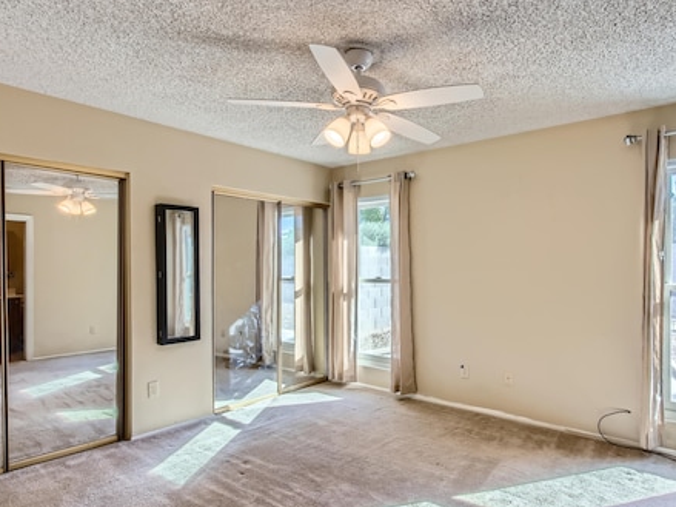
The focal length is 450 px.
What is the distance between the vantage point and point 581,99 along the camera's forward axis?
3140mm

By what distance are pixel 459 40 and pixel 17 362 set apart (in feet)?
12.0

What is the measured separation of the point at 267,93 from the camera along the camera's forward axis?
3231 millimetres

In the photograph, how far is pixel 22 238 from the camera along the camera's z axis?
11.4ft

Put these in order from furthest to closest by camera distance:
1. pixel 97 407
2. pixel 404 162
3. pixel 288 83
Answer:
pixel 404 162 > pixel 97 407 > pixel 288 83

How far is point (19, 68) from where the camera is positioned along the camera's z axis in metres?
2.98

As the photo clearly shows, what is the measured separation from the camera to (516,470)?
2985 mm

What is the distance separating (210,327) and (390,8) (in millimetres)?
3248

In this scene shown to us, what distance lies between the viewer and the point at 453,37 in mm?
2354

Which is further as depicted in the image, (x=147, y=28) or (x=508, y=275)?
(x=508, y=275)

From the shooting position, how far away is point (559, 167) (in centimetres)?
375

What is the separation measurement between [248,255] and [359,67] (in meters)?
2.70

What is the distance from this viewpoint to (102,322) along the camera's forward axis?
380 cm

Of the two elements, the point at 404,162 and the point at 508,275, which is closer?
the point at 508,275

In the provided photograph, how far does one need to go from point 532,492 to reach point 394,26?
9.20 ft

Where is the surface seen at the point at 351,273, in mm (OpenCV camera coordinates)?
(184, 233, 5307)

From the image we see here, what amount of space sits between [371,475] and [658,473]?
192 cm

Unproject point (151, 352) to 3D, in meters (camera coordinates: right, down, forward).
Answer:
(-1.53, 0.82, 3.95)

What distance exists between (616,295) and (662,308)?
33 centimetres

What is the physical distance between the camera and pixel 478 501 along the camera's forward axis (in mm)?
2629

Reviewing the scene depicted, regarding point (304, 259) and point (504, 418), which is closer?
point (504, 418)

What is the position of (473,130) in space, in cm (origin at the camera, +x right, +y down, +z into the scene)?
(122, -110, 395)

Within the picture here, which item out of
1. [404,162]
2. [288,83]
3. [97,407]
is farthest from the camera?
[404,162]
